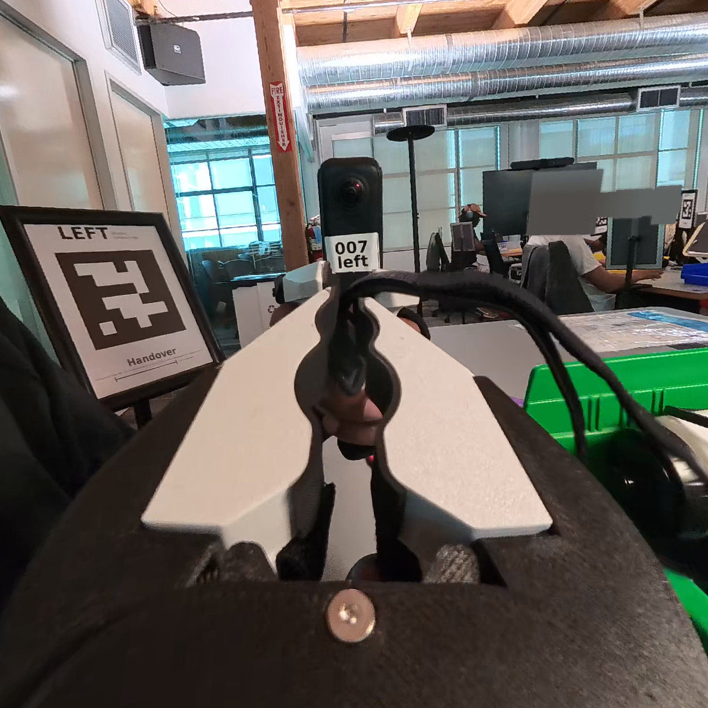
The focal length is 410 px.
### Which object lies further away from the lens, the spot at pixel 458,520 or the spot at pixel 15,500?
the spot at pixel 15,500

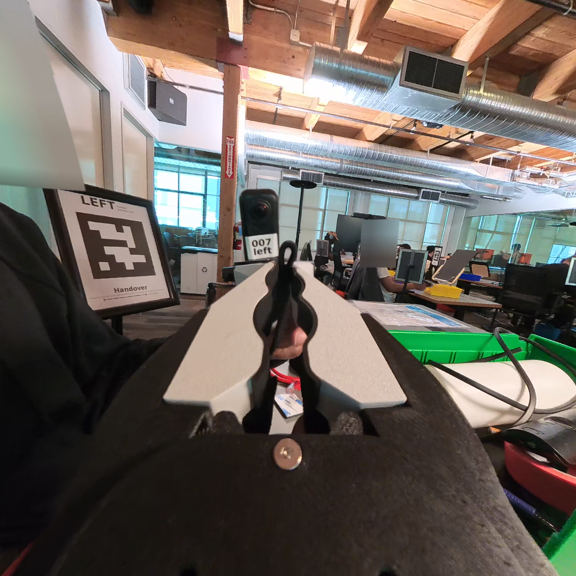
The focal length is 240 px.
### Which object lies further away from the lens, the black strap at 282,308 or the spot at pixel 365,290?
the spot at pixel 365,290

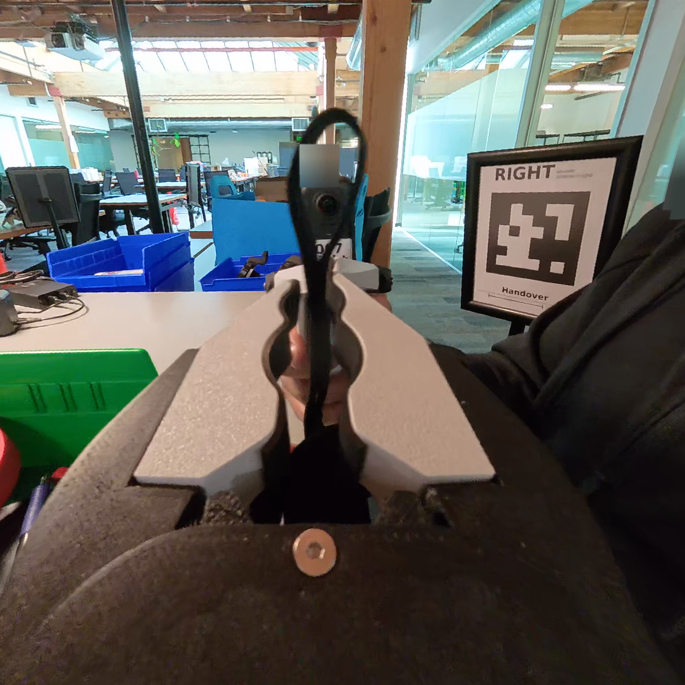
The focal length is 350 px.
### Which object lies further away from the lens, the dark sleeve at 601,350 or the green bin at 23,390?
the dark sleeve

